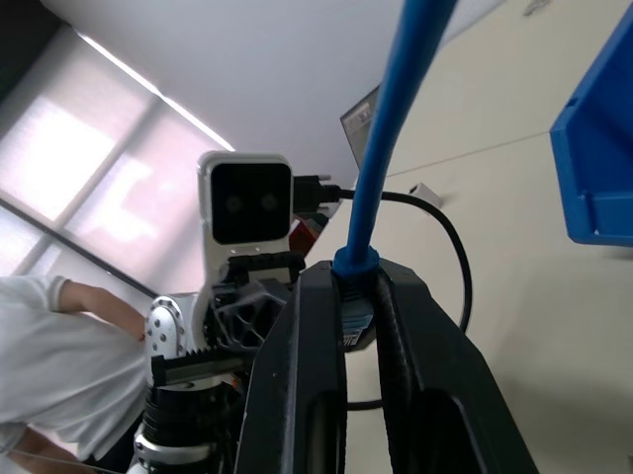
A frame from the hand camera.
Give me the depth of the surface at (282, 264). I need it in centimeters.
19.4
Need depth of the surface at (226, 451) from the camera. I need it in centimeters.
27.7
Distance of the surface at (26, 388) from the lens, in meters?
1.070
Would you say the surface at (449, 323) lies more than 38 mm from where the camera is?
yes
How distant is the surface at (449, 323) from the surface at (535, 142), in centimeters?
35.4
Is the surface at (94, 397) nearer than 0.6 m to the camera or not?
no
